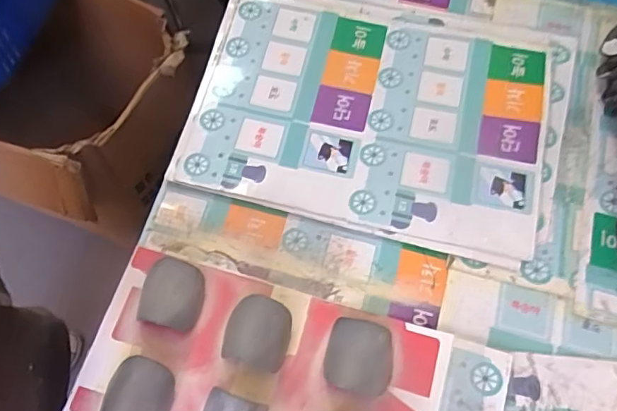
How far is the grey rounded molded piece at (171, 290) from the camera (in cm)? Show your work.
Endpoints: (183, 260), (163, 329)
Physical size ~ 9.8 cm
Size in pixels = sqrt((183 - 163)**2 + (329 - 260)**2) = 72 px
Focal length ~ 510 px
Distance from the camera = focal length * physical size / size in pixels = 510 * 9.8 / 72 = 69.4 cm
